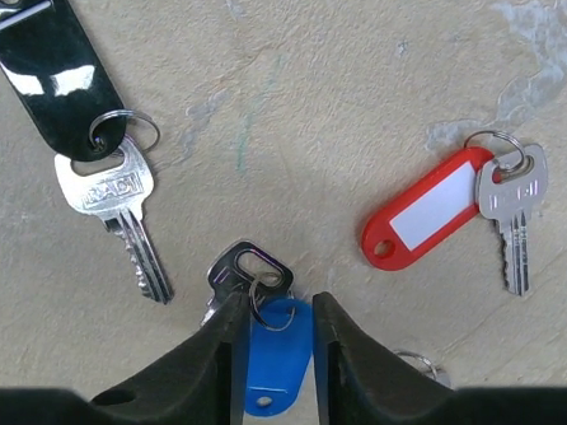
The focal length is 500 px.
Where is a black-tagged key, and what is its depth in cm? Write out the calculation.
Pixel: (37, 40)
Edge pixels: (11, 82), (86, 37)
Size in the image = sqrt((86 - 11)**2 + (82 - 37)**2) = 87 px
Actual size ~ 2.2 cm
Distance from the camera = focal length * actual size / size in the image = 500 * 2.2 / 87 = 12.6 cm
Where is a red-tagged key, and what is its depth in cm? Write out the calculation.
Pixel: (430, 210)
Edge pixels: (368, 257), (476, 175)
Size in the image = sqrt((476 - 368)**2 + (257 - 175)**2) = 136 px
Actual size ~ 4.1 cm
Distance from the camera = focal length * actual size / size in the image = 500 * 4.1 / 136 = 15.1 cm
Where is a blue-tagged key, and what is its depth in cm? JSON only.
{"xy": [280, 354], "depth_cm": 16.4}
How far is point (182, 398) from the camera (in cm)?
7.2
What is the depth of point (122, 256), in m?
0.148
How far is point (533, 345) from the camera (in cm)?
18.4
